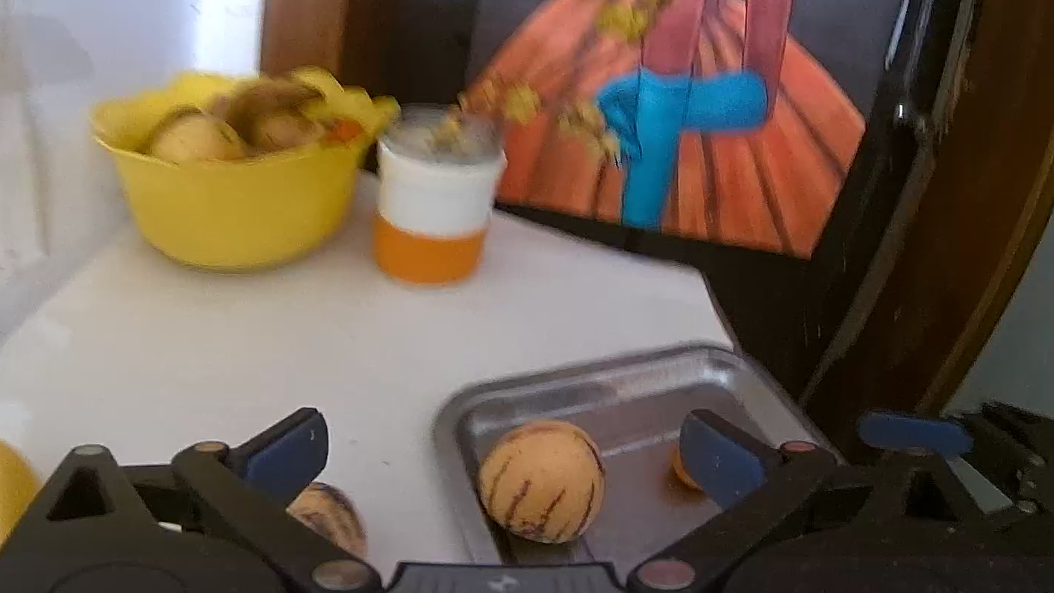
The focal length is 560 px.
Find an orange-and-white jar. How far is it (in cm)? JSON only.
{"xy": [434, 210], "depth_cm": 33.8}
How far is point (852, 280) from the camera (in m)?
0.819
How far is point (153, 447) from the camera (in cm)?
21.4
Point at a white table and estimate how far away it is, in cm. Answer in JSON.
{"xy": [201, 345], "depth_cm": 27.8}
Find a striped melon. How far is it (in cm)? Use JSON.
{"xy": [541, 481], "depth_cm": 20.1}
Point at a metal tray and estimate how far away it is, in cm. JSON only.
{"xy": [619, 386], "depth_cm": 30.1}
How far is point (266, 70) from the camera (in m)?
0.423
